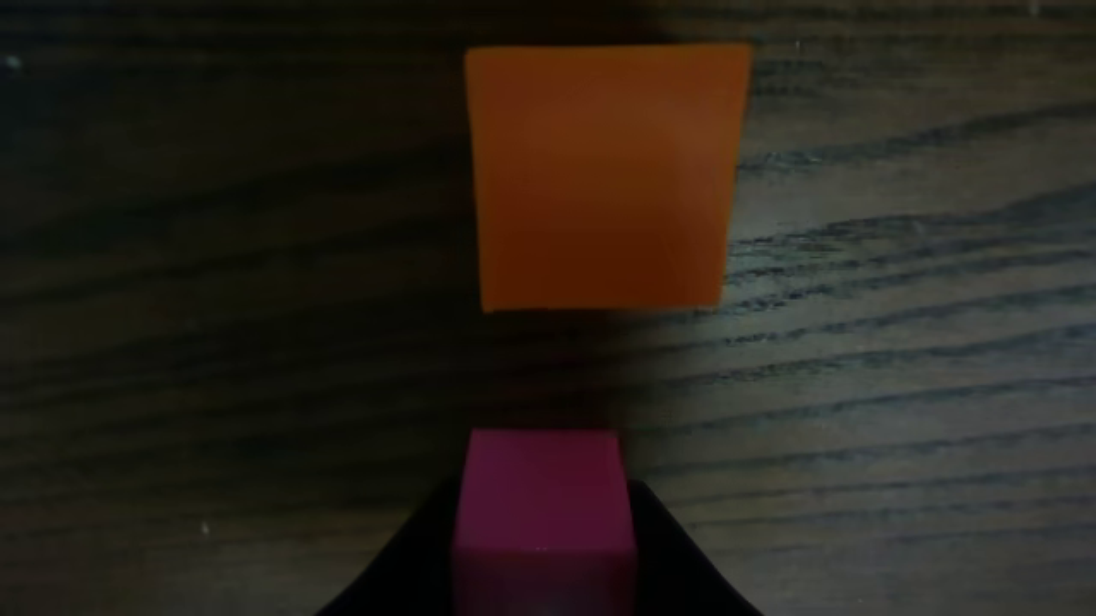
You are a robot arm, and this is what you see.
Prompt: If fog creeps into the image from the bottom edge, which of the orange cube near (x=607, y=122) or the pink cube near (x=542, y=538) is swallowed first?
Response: the pink cube

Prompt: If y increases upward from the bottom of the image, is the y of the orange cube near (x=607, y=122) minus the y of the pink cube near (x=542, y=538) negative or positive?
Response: positive

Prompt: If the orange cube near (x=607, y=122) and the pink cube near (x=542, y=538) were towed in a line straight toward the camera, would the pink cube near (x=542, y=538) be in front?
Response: no

